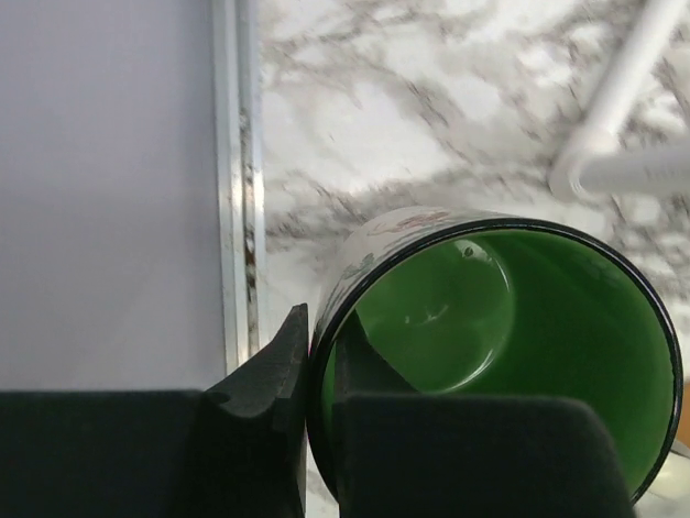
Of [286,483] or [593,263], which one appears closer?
[286,483]

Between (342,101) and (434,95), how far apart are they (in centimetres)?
6.9

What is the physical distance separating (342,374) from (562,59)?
0.326 m

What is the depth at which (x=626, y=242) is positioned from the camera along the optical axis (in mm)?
328

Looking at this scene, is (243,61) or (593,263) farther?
(243,61)

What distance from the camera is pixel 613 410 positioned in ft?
0.440

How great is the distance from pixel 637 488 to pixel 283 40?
33.4 cm

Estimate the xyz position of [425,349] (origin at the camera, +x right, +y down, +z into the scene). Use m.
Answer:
(0.035, 0.039, 0.187)

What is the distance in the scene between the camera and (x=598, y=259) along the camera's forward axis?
11.7 centimetres

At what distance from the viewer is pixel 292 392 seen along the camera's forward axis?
0.260 feet

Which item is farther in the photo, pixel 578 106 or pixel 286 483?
pixel 578 106

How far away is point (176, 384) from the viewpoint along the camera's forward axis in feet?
0.962

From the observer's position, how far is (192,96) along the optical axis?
0.313 metres

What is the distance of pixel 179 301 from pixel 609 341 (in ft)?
0.839

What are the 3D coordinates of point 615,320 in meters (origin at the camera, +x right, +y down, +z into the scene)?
(0.084, 0.019, 0.131)

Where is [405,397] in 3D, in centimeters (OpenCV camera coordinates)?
(0.5, 1.1, 3.4)

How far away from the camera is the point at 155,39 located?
266mm

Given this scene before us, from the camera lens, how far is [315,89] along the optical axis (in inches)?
12.88

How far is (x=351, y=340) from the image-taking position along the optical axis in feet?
0.360

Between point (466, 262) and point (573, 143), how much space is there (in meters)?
0.179

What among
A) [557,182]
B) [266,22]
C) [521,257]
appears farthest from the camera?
[266,22]

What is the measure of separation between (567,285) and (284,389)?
112 mm

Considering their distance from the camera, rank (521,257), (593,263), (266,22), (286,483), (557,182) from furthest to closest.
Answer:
(266,22), (557,182), (521,257), (593,263), (286,483)
